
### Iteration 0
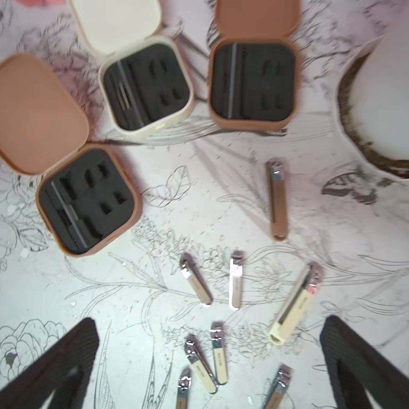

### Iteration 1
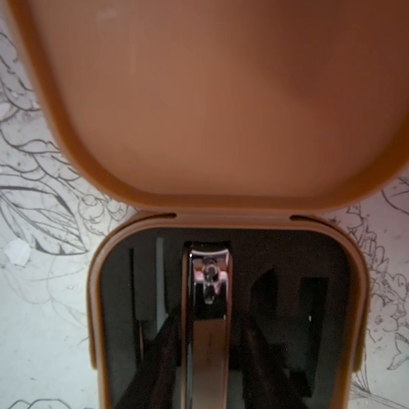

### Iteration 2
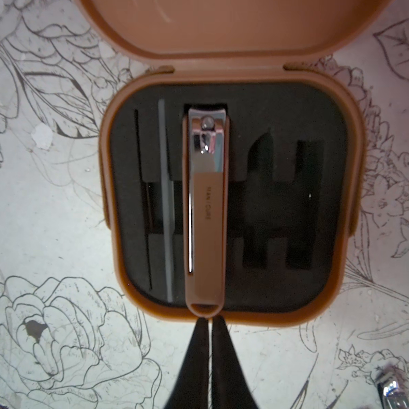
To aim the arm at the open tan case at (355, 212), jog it 6 cm right and 4 cm up.
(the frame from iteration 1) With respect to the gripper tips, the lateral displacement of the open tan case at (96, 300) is 4 cm left.
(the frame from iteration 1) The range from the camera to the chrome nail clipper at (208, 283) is 8 cm.
